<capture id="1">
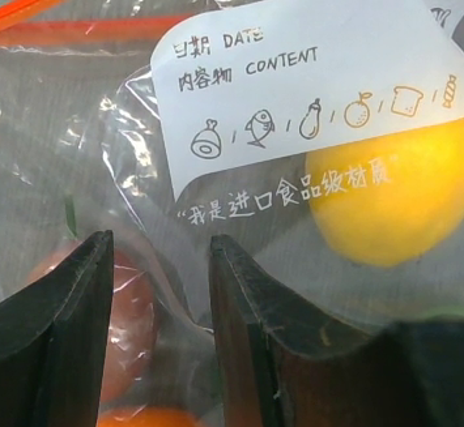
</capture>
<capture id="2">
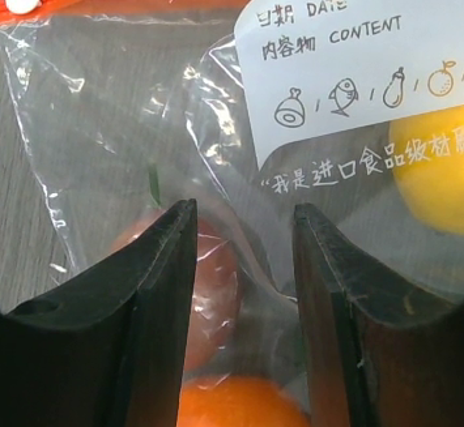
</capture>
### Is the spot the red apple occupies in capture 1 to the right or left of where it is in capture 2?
left

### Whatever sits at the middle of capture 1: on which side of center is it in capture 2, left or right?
right

